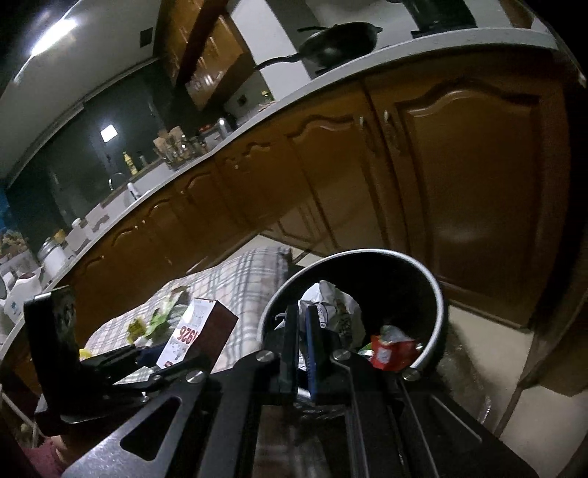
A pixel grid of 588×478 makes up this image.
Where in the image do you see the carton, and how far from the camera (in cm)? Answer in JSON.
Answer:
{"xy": [199, 331], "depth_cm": 13.8}

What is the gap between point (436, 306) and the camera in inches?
7.25

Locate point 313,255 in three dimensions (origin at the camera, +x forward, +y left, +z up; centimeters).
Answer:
(121.8, -9.1, -1.8)

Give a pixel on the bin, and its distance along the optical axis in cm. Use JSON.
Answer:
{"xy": [437, 294], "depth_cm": 18.4}

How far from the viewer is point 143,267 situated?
4.416ft

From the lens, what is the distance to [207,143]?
1740 millimetres

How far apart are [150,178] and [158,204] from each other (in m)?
0.536

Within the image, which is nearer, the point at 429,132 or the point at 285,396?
the point at 285,396

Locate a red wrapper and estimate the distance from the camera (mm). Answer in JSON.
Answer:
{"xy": [390, 353], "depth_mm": 228}

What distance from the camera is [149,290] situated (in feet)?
4.588

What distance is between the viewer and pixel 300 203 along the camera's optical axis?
0.998 m

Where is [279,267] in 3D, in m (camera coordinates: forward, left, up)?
(0.437, 0.034, -0.030)

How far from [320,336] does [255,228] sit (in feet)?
5.609

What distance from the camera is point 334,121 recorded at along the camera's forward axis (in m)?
0.553

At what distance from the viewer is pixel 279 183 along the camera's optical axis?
1.012 metres

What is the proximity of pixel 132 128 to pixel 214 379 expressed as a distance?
244.9 centimetres

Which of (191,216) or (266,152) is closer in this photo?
(266,152)

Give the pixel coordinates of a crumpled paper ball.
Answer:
[331, 313]

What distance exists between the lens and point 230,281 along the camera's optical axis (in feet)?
1.334

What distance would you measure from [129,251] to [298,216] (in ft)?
3.936

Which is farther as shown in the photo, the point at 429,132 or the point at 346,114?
the point at 346,114
